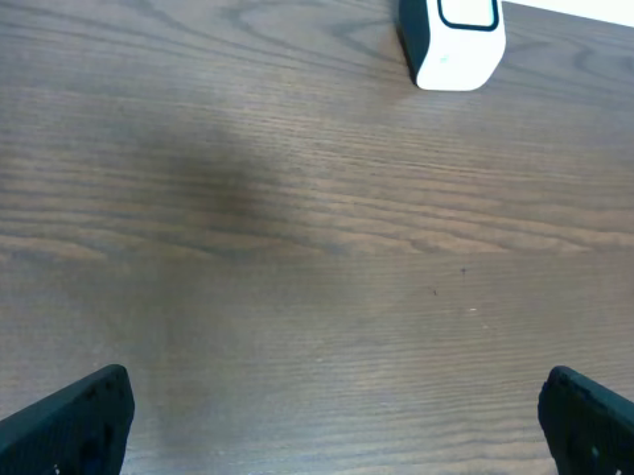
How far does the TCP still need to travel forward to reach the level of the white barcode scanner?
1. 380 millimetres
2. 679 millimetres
1.
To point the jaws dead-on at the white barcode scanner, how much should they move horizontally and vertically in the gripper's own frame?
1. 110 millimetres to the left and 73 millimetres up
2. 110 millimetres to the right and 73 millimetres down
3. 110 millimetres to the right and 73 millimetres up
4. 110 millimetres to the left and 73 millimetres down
3.
